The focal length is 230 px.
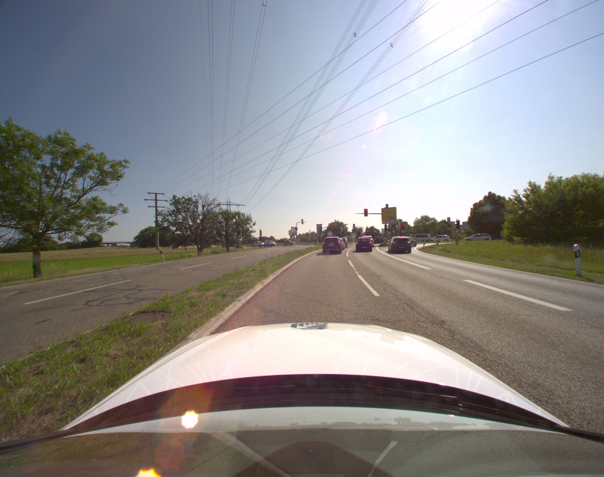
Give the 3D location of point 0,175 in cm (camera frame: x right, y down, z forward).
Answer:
(-1321, -264, 976)

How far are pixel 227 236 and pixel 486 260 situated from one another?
91.0 ft

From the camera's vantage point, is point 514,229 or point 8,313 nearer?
point 8,313

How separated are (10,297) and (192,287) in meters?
4.97

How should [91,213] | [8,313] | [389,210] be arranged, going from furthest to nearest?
1. [389,210]
2. [91,213]
3. [8,313]

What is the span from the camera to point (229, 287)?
20.3 feet

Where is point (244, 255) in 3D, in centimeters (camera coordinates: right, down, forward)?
(-567, 164, 2064)

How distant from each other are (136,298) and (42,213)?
8850mm

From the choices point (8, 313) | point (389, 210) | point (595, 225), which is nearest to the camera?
point (8, 313)

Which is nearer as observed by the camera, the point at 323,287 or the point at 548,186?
the point at 323,287

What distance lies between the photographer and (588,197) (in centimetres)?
2110

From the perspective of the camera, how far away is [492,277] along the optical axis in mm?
8112

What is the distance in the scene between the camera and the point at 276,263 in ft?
39.2

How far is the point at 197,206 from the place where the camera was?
25358 mm

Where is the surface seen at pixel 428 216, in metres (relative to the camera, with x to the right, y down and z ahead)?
(42.05, -7.16, 77.48)

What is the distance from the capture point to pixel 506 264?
11.3 m

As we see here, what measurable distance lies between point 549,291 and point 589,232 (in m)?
23.9

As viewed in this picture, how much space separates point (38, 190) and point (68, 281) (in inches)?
187

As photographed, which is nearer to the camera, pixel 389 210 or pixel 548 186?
pixel 548 186

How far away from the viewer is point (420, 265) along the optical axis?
11.5m

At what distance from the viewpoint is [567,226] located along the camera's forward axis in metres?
22.8

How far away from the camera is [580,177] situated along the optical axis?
22031 mm

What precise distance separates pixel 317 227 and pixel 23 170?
62.3m
